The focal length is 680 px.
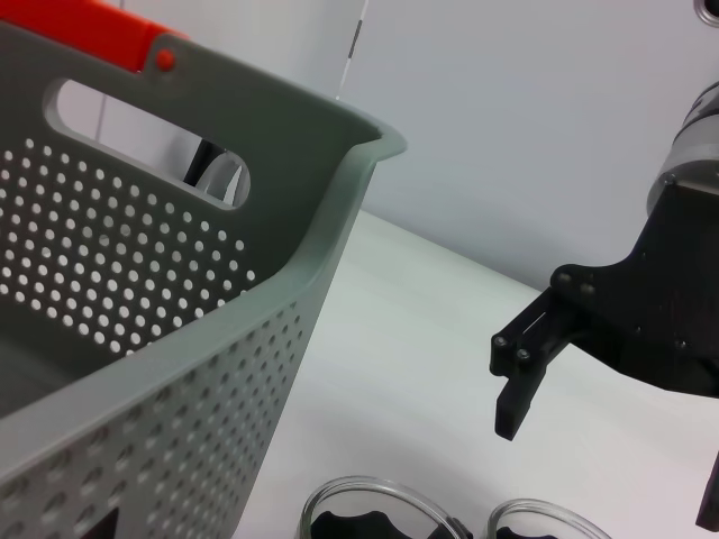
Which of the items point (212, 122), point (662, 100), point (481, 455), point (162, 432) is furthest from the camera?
point (662, 100)

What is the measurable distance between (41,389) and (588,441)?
36.1cm

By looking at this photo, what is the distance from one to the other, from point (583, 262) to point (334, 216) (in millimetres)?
634

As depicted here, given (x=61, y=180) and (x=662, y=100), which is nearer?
(x=61, y=180)

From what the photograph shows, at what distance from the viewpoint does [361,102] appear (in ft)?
2.64

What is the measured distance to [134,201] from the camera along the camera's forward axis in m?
0.33

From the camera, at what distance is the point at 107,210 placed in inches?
13.01

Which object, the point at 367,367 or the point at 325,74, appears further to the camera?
the point at 325,74

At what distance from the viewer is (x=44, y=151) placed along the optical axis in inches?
13.11

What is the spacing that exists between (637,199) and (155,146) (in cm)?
50.4

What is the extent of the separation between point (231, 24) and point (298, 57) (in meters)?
0.13

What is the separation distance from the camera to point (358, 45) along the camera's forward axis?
31.00 inches

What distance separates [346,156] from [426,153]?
1.992 ft

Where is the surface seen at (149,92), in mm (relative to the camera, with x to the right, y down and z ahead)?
(-90, -81, 308)

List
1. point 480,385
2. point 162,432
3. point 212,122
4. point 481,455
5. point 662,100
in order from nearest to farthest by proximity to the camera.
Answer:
point 162,432
point 212,122
point 481,455
point 480,385
point 662,100

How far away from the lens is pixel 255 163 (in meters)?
0.29

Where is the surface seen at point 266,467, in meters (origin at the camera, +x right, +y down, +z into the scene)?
(-0.044, 0.101, 0.357)

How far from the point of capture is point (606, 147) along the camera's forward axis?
2.421ft

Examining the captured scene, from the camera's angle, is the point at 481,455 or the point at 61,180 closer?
the point at 61,180

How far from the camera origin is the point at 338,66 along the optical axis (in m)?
0.78

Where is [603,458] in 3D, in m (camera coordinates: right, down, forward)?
(0.174, 0.128, 0.477)

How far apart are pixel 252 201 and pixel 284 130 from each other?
36 millimetres

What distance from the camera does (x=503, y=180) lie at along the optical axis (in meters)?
0.78
